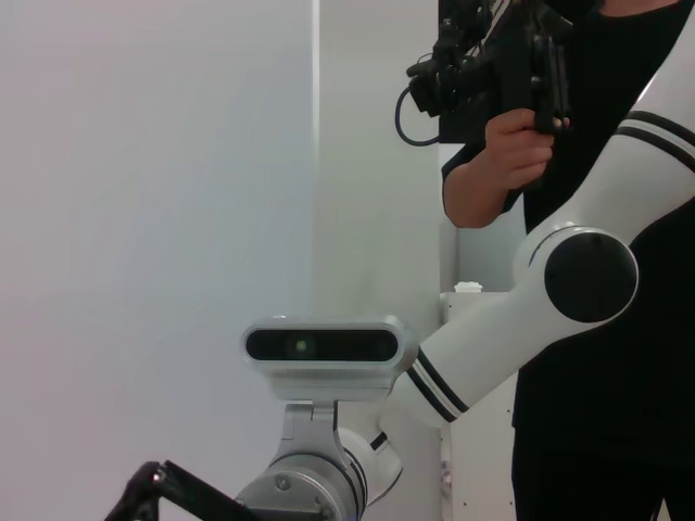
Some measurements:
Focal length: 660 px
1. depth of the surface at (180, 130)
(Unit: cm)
80.2 cm
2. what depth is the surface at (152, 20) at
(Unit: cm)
81.1 cm
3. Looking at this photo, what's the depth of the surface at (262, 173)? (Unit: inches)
31.6 in
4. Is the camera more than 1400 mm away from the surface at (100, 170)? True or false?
false
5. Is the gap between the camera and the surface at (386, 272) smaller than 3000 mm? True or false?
true
